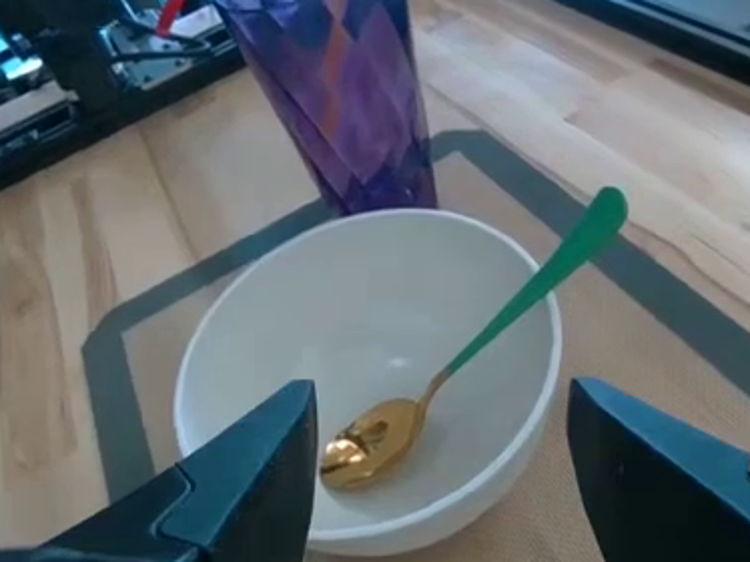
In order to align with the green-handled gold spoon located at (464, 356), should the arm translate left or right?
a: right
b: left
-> a
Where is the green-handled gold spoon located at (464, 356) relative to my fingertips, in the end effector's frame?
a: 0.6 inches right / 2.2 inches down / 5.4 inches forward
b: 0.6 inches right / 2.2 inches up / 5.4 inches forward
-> a
